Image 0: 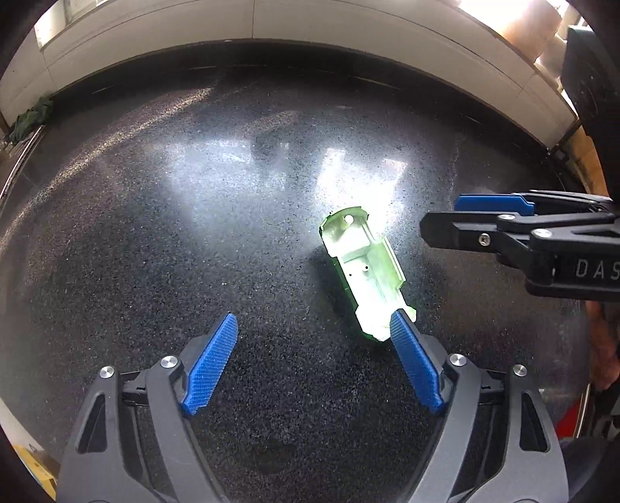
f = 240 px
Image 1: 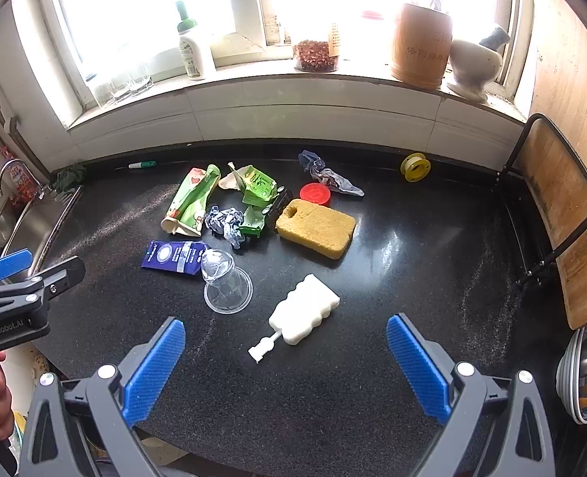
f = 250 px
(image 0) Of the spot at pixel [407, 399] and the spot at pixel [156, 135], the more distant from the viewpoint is the spot at pixel [156, 135].
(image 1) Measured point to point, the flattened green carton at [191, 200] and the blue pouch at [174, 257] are 11 cm apart.
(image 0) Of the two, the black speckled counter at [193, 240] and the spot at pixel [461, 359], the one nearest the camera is the spot at pixel [461, 359].
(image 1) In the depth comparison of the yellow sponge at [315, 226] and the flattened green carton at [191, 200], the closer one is the yellow sponge.
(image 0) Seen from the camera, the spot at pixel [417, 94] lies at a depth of 28 cm.
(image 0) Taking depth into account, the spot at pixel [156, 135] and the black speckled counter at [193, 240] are 14 cm apart.
